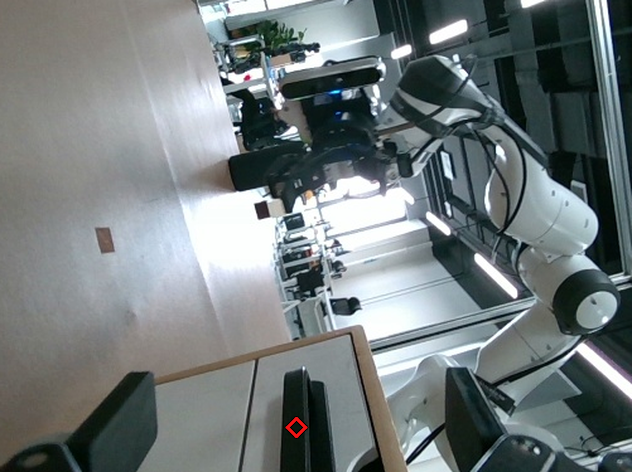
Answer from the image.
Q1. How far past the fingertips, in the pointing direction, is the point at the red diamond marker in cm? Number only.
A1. 10.5

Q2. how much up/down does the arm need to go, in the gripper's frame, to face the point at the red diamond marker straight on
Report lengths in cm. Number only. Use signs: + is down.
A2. 8.0

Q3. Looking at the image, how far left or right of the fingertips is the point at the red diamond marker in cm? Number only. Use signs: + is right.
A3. -1.1

